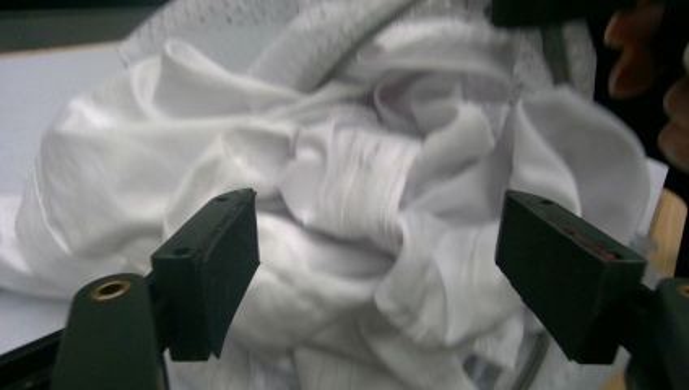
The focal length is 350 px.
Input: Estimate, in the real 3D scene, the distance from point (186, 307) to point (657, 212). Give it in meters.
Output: ~0.352 meters
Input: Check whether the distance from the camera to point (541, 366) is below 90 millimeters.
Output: nope
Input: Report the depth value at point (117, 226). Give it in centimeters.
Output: ~13.5 centimeters
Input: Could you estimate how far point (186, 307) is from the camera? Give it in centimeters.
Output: ~6.2 centimeters
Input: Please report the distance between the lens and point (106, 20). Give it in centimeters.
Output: ~137.7 centimeters
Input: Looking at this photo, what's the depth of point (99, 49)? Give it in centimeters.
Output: ~36.7 centimeters
